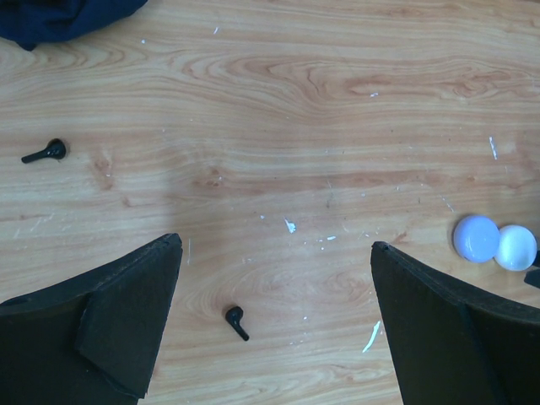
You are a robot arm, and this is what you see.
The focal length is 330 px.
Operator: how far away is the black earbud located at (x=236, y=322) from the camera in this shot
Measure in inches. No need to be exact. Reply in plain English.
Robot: That's 11 inches.
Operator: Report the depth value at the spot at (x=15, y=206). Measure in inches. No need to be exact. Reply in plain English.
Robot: It's about 10 inches away.
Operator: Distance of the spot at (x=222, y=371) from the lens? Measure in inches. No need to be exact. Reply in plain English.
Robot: Roughly 11 inches.
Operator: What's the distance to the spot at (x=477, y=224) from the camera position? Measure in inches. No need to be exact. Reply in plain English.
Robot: Depth: 13 inches.
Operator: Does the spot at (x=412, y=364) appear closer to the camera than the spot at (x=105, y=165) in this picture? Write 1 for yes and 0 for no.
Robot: 1
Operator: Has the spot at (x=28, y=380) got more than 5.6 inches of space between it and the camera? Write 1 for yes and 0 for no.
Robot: 0
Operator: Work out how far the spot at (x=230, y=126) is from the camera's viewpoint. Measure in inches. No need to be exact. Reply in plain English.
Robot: It's about 12 inches away.
